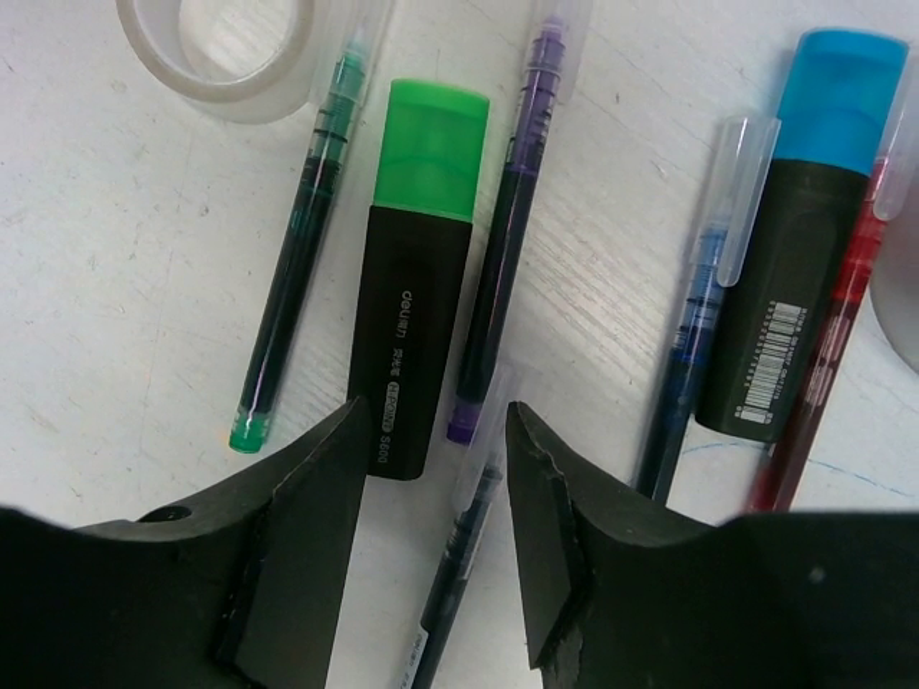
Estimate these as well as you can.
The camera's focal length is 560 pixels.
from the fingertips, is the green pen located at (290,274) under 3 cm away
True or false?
false

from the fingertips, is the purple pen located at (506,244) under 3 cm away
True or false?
false

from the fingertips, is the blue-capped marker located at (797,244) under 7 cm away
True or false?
false

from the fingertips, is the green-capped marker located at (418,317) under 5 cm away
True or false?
true

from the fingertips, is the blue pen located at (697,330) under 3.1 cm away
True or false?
false

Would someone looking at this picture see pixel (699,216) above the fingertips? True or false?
true

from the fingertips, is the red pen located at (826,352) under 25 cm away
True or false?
true

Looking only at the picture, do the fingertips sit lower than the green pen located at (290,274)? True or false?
true

